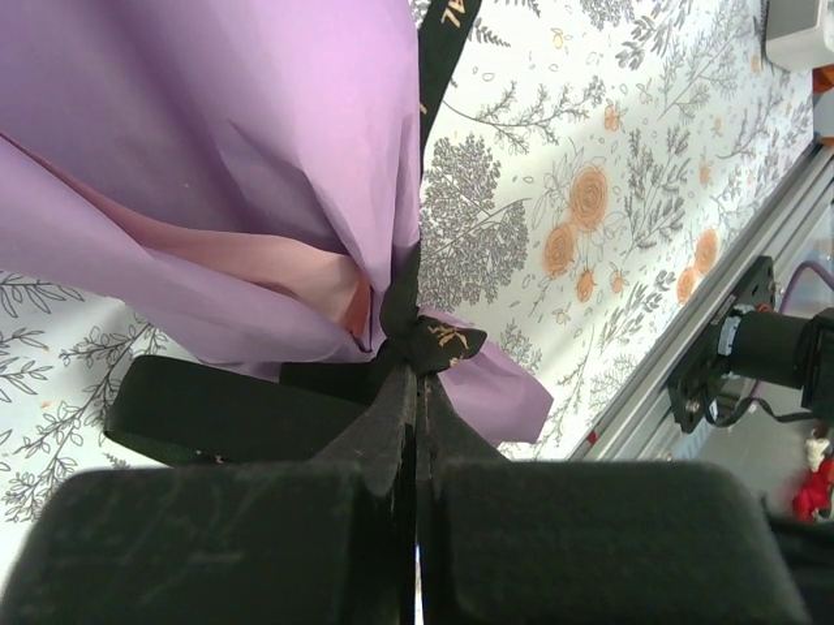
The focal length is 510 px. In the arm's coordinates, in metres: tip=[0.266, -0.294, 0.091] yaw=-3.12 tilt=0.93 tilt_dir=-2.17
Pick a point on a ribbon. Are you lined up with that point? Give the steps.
Ribbon: at (435, 345)
Spot straight below the gripper: (375, 363)
Gap right in the image ≈ 0.000 m
Gap up in the image ≈ 0.011 m
Image right, in the arm's axes = (cos(yaw), sin(yaw)) = (cos(-3.12), sin(-3.12)) = (-1.000, -0.022)
Image up, in the arm's axes = (-sin(yaw), cos(yaw)) = (0.022, -1.000)
Move = gap right · image right + gap up · image up = 0.000 · (-1.000, -0.022) + 0.011 · (0.022, -1.000) = (0.000, -0.011) m
Target = tip + move = (0.266, -0.294) + (0.000, -0.011) = (0.266, -0.305) m
Length of the move = √(0.000² + (-0.011)²) = 0.011 m
Lined up (within 0.02 m)? 0.011 < 0.02, so yes
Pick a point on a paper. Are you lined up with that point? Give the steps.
Paper: at (220, 130)
Spot straight below the gripper: (375, 363)
Gap right in the image ≈ -0.042 m
Gap up in the image ≈ 0.070 m
Image right, in the arm's axes = (cos(yaw), sin(yaw)) = (cos(-3.12), sin(-3.12)) = (-1.000, -0.022)
Image up, in the arm's axes = (-sin(yaw), cos(yaw)) = (0.022, -1.000)
Move = gap right · image right + gap up · image up = -0.042 · (-1.000, -0.022) + 0.070 · (0.022, -1.000) = (0.044, -0.069) m
Target = tip + move = (0.266, -0.294) + (0.044, -0.069) = (0.310, -0.363) m
Length of the move = √(0.044² + (-0.069)²) = 0.082 m
Lined up (within 0.02 m)? 0.082 ≥ 0.02, so no
